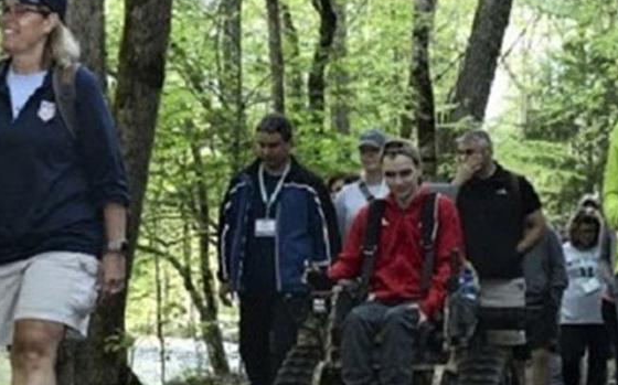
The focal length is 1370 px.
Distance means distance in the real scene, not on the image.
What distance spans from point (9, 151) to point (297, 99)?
12710mm

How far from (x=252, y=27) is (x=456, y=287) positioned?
16.8 metres

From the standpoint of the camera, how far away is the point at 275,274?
8577mm

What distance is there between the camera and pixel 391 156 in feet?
24.7

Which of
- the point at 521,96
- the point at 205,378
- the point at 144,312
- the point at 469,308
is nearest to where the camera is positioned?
the point at 469,308

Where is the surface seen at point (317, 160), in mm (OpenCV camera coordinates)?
(95, -371, 15853)

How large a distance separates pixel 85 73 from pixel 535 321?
19.9 ft

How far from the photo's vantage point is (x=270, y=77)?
16.9 meters

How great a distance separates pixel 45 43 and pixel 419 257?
114 inches

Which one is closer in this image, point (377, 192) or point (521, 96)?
point (377, 192)

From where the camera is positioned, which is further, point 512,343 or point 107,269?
point 512,343

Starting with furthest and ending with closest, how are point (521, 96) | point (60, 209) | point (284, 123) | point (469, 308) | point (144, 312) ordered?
point (521, 96)
point (144, 312)
point (284, 123)
point (469, 308)
point (60, 209)

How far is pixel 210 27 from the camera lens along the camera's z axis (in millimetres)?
17817

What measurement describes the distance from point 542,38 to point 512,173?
121ft

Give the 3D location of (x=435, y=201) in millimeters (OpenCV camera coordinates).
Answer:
(687, 48, 7461)

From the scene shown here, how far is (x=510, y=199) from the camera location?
923cm

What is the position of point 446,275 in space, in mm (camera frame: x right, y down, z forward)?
(727, 438, 7249)

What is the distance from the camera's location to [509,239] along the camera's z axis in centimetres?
916

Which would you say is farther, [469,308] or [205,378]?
[205,378]

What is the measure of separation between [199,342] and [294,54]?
4.67 meters

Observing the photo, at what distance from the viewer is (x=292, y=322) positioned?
336 inches

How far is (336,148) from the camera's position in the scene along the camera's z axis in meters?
15.9

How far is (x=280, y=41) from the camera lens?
16620 mm
